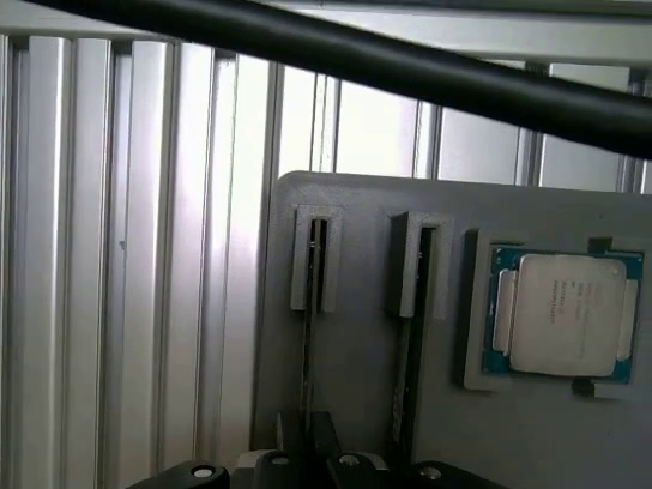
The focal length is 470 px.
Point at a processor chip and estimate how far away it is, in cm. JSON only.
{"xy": [562, 308], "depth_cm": 16.4}
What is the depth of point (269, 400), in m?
0.184
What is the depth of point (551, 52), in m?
0.178
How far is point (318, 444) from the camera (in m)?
0.128
